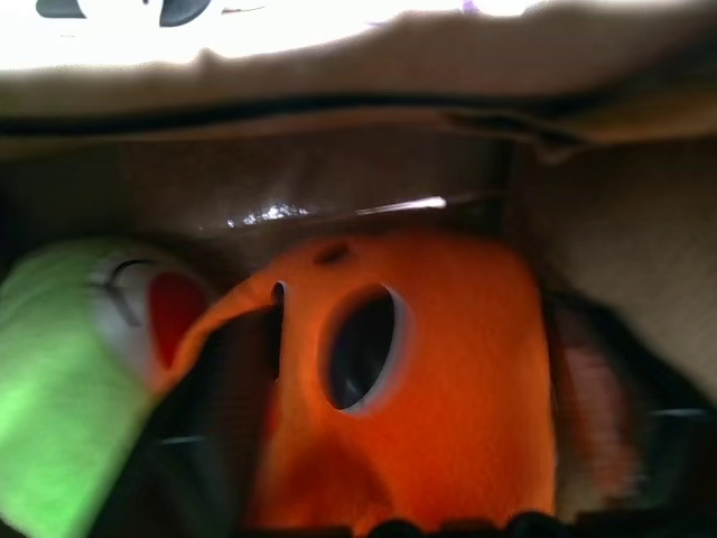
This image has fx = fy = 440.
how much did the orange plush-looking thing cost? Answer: i can't tell its price from a photo.
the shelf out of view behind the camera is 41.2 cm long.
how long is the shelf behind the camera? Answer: 41.2 cm long
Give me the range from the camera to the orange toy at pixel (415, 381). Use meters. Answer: Close to 0.091 metres.
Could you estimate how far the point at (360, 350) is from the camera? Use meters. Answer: The depth is 0.096 metres.
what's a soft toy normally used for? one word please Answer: play
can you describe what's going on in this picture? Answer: a soft-looking orange thing with big dark eyes sits in the middle, with a light green one with a red patch to its left. they seem to be inside a brown container, and dark gripper parts reach in from the sides. the view is a bit blurry, with a bright strip along the top.
